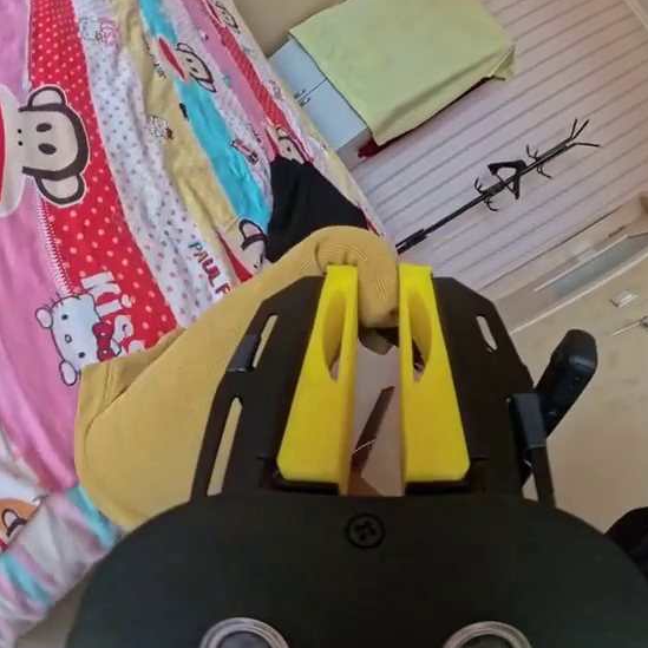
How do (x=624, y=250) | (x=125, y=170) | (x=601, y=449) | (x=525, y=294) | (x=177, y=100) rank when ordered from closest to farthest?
1. (x=125, y=170)
2. (x=177, y=100)
3. (x=601, y=449)
4. (x=624, y=250)
5. (x=525, y=294)

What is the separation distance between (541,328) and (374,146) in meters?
1.629

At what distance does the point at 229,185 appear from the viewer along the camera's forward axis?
1.928ft

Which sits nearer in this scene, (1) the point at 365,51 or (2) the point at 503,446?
(2) the point at 503,446

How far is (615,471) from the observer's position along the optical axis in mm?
575

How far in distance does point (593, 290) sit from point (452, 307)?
1.714 meters

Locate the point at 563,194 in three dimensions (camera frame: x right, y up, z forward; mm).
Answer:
(1705, 895, 1842)

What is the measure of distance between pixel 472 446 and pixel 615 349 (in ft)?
4.132

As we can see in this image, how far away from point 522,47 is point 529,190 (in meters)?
1.069

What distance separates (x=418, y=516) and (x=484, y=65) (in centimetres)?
233.2

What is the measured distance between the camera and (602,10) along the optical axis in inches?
42.06

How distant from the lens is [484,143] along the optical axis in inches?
75.86

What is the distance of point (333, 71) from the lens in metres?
1.660

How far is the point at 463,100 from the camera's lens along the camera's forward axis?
183.2 centimetres

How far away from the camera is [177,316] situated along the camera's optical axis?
0.390 meters

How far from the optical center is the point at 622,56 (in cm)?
118.1

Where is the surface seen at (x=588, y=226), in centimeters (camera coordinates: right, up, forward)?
(194.4, 67.3, 186.8)

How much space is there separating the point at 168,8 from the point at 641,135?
292.1 centimetres

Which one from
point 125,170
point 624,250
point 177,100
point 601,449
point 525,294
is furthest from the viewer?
point 525,294

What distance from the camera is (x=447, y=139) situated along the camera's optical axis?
2012 millimetres

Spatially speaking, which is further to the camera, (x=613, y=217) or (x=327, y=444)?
(x=613, y=217)

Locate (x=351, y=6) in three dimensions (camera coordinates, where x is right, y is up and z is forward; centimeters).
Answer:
(8.1, 199.3, 148.9)
